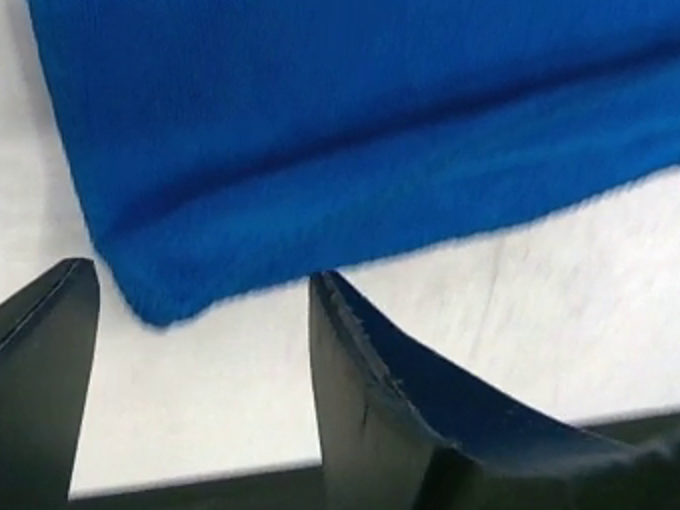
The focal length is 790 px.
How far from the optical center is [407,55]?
0.21m

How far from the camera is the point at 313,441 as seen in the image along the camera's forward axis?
0.29 meters

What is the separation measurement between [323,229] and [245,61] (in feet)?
0.20

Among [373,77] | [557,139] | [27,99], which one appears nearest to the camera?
[27,99]

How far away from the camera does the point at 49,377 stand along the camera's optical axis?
111 mm

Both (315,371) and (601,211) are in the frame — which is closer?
(315,371)

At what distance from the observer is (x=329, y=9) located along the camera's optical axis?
0.636 ft

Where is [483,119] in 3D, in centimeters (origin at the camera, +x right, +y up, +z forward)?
(3.9, 3.8, 22.5)

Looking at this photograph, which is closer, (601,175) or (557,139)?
(557,139)

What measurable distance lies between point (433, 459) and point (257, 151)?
15.2 cm

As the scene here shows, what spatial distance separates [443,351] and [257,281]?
85 mm

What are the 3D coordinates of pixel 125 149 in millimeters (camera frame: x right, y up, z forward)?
(-54, 27, 193)

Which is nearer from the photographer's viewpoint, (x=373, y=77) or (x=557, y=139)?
(x=373, y=77)

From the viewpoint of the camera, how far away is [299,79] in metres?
0.20

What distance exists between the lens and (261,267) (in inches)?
9.23

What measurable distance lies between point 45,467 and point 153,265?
10.9cm

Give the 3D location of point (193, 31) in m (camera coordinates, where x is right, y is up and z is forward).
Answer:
(-0.035, 0.054, 0.184)

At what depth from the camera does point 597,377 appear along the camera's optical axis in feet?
1.10

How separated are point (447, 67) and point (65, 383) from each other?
0.14m

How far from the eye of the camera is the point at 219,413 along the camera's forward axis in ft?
0.87

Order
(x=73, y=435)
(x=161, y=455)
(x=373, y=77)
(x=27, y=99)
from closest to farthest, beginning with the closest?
(x=73, y=435), (x=27, y=99), (x=373, y=77), (x=161, y=455)

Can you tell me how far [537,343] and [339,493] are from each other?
0.21 metres

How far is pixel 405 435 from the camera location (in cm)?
7.5
